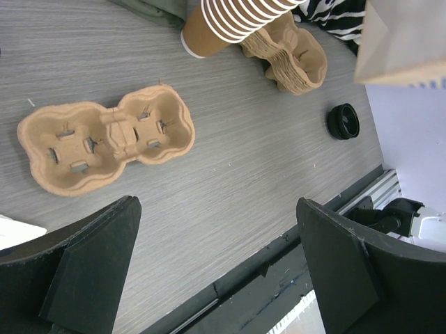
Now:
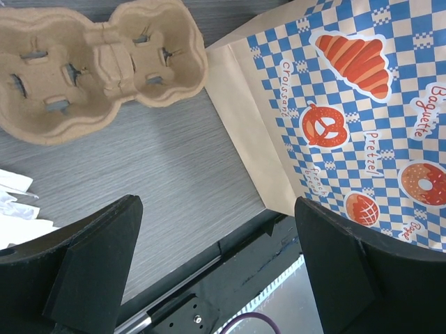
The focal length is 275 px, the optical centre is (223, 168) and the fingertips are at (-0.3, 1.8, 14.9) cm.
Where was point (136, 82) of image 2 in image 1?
[138, 147]
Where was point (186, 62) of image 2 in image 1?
[177, 129]
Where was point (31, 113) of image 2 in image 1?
[60, 174]
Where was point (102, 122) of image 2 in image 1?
[111, 177]
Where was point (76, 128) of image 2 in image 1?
[92, 183]
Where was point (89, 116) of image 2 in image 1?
[101, 174]
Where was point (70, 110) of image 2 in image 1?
[88, 170]
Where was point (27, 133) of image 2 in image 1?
[56, 188]
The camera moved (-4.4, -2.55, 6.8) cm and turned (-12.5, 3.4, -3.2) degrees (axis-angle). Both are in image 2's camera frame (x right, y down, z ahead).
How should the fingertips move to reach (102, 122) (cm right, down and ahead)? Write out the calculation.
In image 1: (111, 177)
Lens distortion: small, but the shift is too small to rely on once the turn is undone
Estimated depth ≈ 25.4 cm
Right of the camera = (x − centre x) × depth ÷ focal length = (102 − 223) × 25.4 ÷ 275 = -11.2 cm
Down from the camera = (y − centre y) × depth ÷ focal length = (122 − 168) × 25.4 ÷ 275 = -4.2 cm
Offset = (right, down, depth) − fingertips = (-11.2, -4.2, 25.4) − (-0.3, 1.8, 14.9) = (-10.9, -6.0, 10.5) cm
Is that point where the fingertips would close? no
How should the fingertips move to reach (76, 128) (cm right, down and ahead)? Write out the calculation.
In image 1: (92, 183)
Lens distortion: small
Without the rotation = (92, 183) rotated by (12.5, -3.4, 3.2) degrees = (70, 114)
Parallax in y = 114 − 128 = -14 px
Pixels from centre = 114 − 168 = -54 px
Depth = (focal length × move down − pixels from centre × move ahead) ÷ parallax = (275 × (-2.55) − (-54) × 6.8) ÷ (-14) = (-701.25 − (-367.2)) ÷ (-14) = -334.05 ÷ (-14) = 23.9 cm
Right of the camera ≈ -13.0 cm
Down from the camera ≈ -3.5 cm
Offset = (right, down, depth) − fingertips = (-13.0, -3.5, 23.9) − (-0.3, 1.8, 14.9) = (-12.7, -5.3, 9.0) cm
Is that point where the fingertips would close? no
